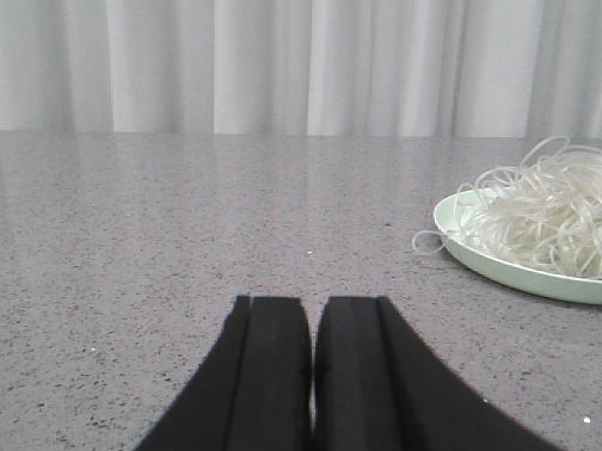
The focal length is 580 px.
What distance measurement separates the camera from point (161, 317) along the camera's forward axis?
0.340 m

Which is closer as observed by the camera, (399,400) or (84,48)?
(399,400)

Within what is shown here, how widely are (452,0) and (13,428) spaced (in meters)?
0.700

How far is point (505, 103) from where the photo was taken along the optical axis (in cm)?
79.2

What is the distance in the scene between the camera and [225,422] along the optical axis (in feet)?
0.256

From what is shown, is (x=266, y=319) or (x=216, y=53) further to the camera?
(x=216, y=53)

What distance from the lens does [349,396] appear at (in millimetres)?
88

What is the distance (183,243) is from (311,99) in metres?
0.407

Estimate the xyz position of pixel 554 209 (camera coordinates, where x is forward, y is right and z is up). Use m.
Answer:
(0.366, 0.160, 0.010)

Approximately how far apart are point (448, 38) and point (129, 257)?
549mm

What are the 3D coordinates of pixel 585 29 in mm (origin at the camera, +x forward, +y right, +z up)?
(774, 383, 264)

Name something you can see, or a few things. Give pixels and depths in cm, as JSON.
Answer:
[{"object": "plate", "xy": [532, 279], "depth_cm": 35.5}]

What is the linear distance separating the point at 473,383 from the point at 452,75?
1.954 ft

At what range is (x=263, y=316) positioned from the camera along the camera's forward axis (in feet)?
0.348

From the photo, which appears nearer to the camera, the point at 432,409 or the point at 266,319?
the point at 432,409

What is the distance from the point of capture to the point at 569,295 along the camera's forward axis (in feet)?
1.150

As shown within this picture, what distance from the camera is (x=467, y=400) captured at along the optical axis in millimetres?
80

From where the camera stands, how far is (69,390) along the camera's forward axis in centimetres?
27.8
